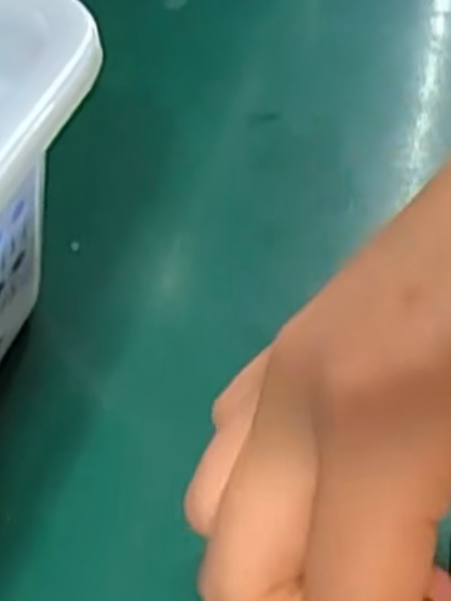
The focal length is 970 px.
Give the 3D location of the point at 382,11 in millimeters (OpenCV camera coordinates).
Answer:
(66, -121, 419)

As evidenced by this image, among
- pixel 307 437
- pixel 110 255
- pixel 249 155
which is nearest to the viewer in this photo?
pixel 307 437

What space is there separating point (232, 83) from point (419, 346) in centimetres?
24.3

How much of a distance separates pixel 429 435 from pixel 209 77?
26.1cm

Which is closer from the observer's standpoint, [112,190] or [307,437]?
[307,437]

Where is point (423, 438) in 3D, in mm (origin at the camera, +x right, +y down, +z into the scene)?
(30, 21, 146)

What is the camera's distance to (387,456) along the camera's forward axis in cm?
14.6

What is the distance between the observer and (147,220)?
0.320 m

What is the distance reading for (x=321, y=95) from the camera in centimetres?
36.7

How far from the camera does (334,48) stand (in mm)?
395

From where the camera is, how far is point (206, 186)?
0.330 metres

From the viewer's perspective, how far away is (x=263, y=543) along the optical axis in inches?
6.58

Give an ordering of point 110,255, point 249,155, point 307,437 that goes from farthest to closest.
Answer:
point 249,155
point 110,255
point 307,437

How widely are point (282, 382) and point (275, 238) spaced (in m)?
0.150

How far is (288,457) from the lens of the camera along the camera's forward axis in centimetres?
16.3

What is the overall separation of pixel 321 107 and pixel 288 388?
216 millimetres

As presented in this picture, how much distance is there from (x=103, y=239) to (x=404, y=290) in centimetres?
17.1

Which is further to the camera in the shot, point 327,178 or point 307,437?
point 327,178

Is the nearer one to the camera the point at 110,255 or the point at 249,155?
the point at 110,255

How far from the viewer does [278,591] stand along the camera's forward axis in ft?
0.554

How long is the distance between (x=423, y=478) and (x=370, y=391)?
16 mm

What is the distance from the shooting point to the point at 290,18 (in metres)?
0.408

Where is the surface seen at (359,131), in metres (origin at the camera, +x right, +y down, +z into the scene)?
(0.047, -0.059, 0.346)
